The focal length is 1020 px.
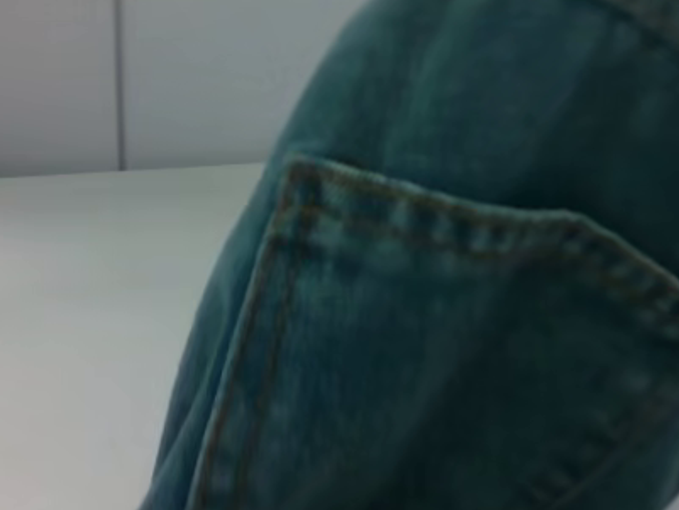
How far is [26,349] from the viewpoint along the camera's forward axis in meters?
0.47

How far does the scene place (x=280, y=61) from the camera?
2.552 feet

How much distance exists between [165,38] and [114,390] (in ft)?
1.20

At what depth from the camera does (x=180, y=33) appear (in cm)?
73.7

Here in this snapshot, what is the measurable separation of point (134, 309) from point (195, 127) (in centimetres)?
28.0

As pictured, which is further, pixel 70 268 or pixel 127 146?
pixel 127 146

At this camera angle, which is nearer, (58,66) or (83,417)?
(83,417)

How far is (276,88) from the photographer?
787 millimetres

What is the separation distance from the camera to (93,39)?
715mm

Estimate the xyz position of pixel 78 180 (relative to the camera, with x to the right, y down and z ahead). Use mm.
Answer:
(-186, -54, 743)

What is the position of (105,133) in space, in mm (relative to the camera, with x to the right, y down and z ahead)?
(-168, -88, 748)

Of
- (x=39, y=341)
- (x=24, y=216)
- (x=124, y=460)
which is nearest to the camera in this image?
(x=124, y=460)

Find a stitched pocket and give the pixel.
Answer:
(505, 387)

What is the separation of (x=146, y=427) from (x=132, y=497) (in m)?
0.05

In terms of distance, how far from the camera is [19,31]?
694 mm

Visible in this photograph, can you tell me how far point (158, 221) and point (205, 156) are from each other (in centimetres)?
13.7

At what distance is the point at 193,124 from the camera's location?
2.532ft

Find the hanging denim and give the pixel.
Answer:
(505, 336)

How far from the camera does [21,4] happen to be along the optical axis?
68.7 cm
